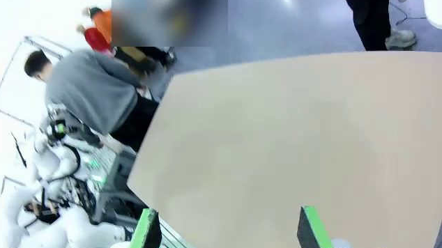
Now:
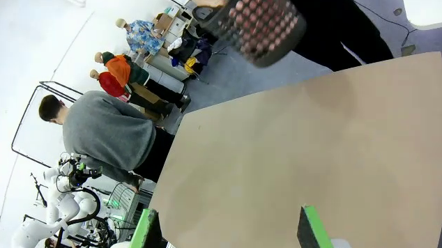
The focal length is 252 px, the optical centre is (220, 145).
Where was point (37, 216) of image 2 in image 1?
[16, 177]
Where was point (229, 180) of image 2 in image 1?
[220, 153]
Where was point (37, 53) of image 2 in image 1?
[23, 7]
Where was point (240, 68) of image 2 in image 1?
[232, 31]
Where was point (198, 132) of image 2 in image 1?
[188, 96]
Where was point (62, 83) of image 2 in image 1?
[47, 38]
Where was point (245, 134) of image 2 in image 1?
[241, 105]
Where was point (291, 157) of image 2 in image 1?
[291, 137]
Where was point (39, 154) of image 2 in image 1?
[20, 111]
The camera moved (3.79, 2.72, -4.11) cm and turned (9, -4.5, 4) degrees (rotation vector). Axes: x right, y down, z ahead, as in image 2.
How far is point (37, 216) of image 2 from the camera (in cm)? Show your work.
Same point in image 1: (16, 177)
Lens distortion: too large to triangulate
Depth by eye ≈ 289.6 cm
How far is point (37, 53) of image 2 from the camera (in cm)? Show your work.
Same point in image 1: (23, 7)
Lens distortion: too large to triangulate
Depth by eye ≈ 273.5 cm
